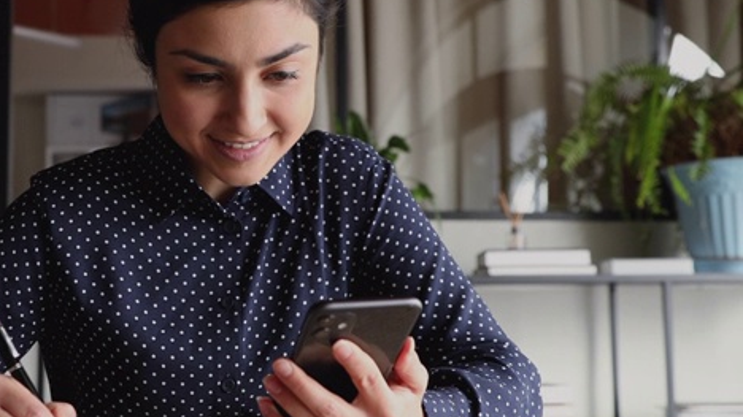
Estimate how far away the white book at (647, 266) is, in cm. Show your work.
Edge pixels: (600, 266), (694, 266)
True size ≈ 27.0 cm
Size in the image = 694 − 600 = 94 px
Focal length ≈ 1330 px
Distance = focal length × true size ÷ size in the image = 1330 × 27.0 ÷ 94 = 382.0 cm
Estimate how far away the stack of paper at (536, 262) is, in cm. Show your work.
Edge pixels: (476, 266), (595, 265)
True size ≈ 33.8 cm
Size in the image = √((595 − 476)² + (266 − 265)²) = 119 px
Distance = focal length × true size ÷ size in the image = 1330 × 33.8 ÷ 119 = 377.8 cm
